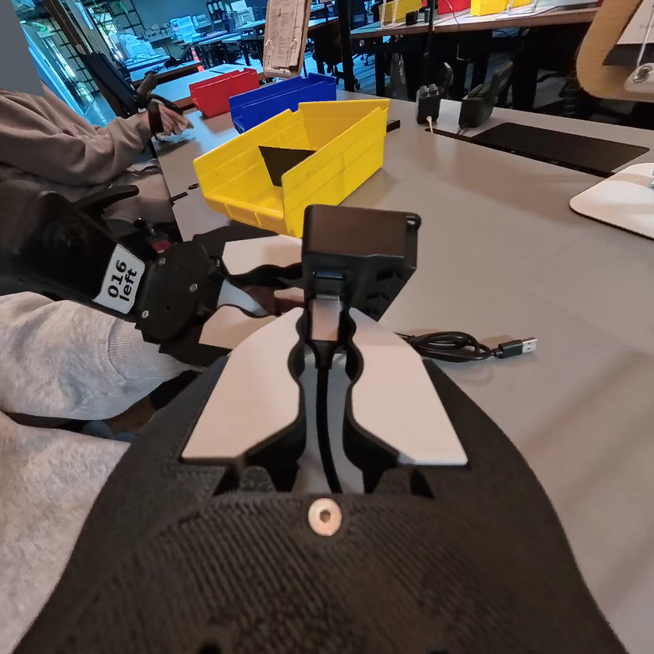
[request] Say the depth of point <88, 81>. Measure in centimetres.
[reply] 485.2
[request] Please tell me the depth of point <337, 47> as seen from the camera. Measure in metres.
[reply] 3.368
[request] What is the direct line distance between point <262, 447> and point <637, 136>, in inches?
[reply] 28.8
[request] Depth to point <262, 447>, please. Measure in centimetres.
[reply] 6.6
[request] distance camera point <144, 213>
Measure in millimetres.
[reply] 920
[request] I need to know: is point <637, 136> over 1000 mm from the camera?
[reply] no
